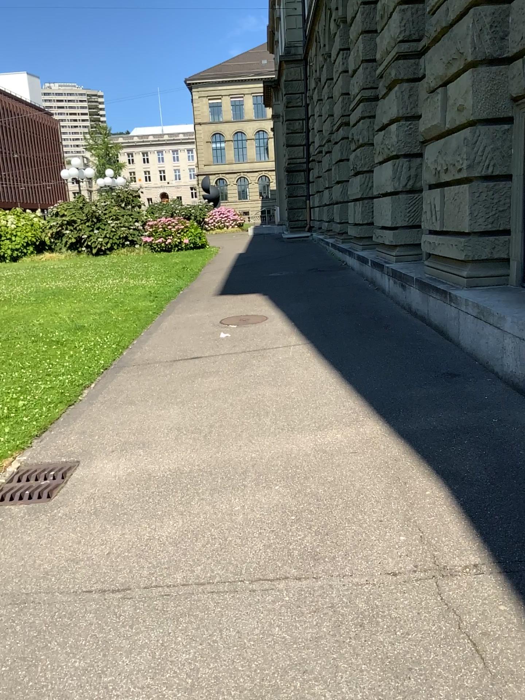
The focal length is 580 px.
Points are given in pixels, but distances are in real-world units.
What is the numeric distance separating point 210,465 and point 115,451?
2.40ft

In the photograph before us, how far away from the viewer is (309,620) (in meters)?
2.13

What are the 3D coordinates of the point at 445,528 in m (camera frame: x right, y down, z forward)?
(0.83, 0.84, 2.62)

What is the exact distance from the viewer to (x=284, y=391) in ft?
15.5

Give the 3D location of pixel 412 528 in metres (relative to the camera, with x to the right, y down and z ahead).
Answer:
(0.69, 0.85, 2.66)

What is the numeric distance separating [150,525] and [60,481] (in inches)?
35.4

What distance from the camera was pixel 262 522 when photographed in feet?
9.28

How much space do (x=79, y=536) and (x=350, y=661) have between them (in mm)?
1512

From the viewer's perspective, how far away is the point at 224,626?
2135mm

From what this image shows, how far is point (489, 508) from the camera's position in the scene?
8.91 ft

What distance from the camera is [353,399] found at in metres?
4.46

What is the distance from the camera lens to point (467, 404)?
13.4ft

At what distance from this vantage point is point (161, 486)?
3.28m

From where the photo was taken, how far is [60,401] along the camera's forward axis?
4809mm

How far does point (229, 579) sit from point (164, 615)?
0.31m

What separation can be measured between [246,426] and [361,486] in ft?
3.89

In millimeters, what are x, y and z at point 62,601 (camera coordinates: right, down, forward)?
(-803, 1049, 2354)

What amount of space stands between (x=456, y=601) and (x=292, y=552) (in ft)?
2.35
